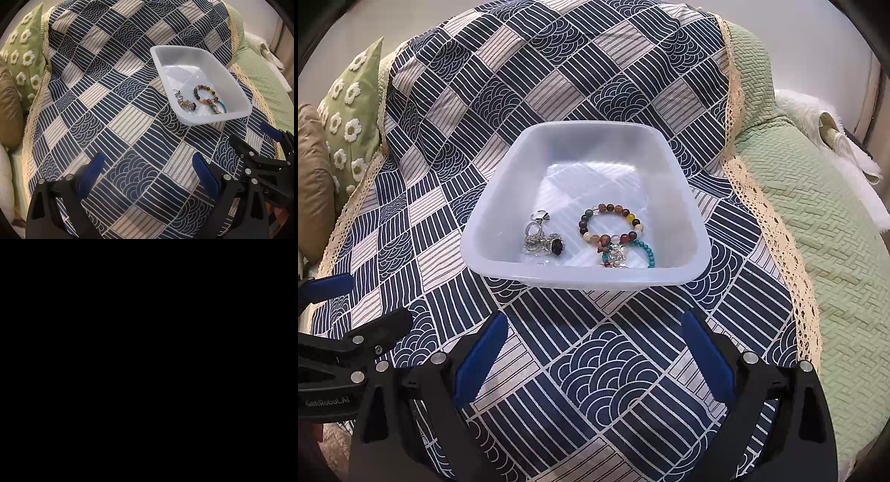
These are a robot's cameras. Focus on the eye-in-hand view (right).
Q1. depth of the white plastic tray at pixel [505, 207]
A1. Approximately 235 mm.

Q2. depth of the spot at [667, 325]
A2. Approximately 193 mm.

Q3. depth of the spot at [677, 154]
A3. Approximately 344 mm.

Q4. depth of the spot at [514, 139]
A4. Approximately 344 mm.

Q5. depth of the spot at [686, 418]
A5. Approximately 136 mm.

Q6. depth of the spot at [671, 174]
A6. Approximately 232 mm.

